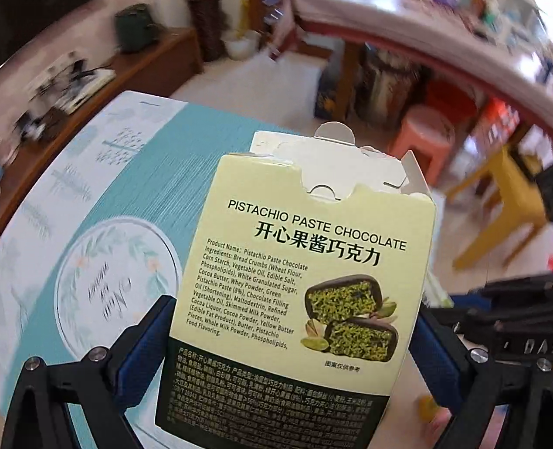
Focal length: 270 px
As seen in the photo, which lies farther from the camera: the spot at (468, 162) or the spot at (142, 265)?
The spot at (468, 162)
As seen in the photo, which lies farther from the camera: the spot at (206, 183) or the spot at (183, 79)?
The spot at (183, 79)
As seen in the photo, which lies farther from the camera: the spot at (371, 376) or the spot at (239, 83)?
The spot at (239, 83)
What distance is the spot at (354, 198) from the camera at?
3.9 inches
